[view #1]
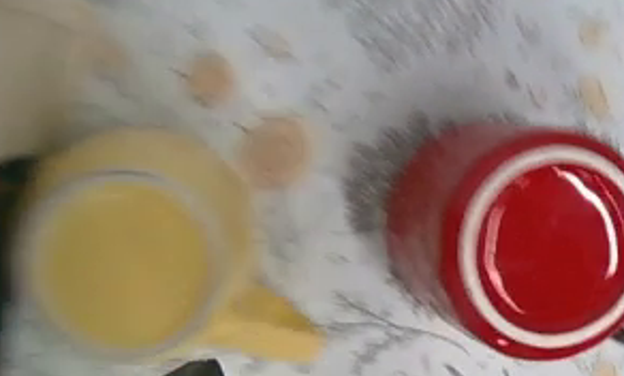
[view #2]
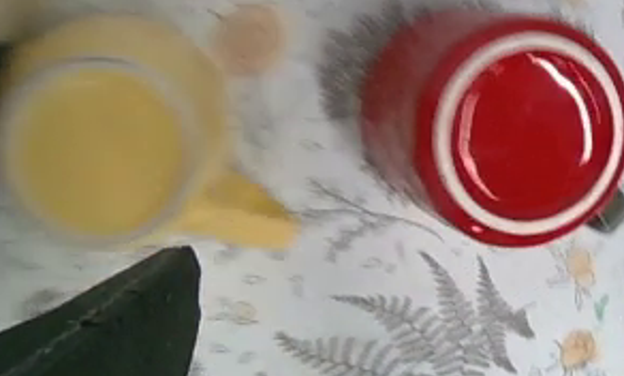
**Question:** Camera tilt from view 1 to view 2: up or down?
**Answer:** Down

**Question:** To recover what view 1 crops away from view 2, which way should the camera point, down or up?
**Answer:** Down

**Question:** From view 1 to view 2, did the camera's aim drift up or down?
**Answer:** Down

